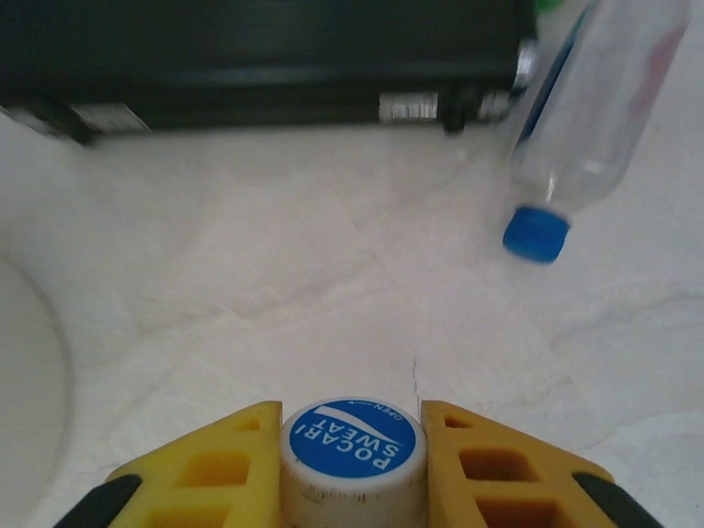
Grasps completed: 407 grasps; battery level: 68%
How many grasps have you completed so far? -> I have completed 407 grasps so far.
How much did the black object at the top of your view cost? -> I can't tell its price from the photo.
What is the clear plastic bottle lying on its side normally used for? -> It is normally used for holding water or another drink.
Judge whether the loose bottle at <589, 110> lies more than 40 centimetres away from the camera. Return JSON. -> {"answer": false}
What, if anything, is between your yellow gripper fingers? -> A round white cap with a blue Pocari Sweat label is between my fingers.
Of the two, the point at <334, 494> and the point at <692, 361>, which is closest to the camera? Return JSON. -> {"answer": "point at <334, 494>"}
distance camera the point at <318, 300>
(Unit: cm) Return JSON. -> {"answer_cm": 26.5}
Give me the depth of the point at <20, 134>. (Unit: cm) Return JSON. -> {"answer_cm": 28.5}
